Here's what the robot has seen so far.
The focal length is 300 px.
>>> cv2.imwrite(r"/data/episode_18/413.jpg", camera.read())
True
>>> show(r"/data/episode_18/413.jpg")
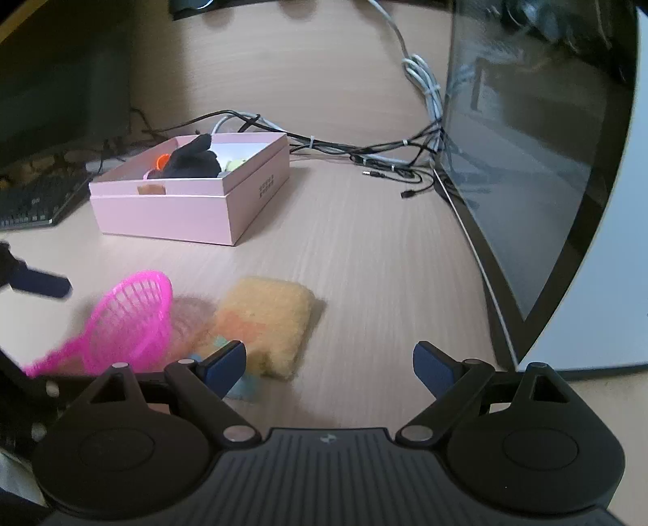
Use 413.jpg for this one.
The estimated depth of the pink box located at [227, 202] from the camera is 9.9 in.
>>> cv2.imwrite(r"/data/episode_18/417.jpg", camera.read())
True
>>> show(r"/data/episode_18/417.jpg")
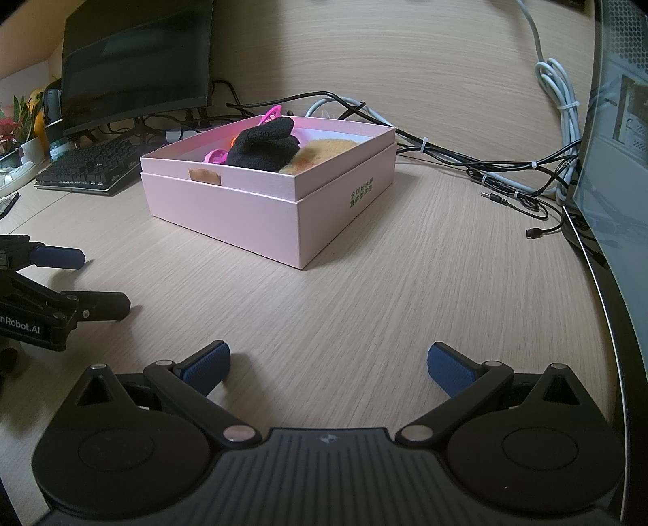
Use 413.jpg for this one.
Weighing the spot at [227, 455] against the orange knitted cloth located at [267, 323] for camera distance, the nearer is the spot at [227, 455].
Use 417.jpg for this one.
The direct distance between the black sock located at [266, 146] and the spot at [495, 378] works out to 9.7 in.
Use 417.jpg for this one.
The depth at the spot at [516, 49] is 9.9 in.
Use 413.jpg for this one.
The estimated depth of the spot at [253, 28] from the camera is 15.0 in.
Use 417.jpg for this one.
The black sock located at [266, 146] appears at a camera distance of 9.7 in.
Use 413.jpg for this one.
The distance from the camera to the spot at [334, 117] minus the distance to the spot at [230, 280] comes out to 8.9 in.
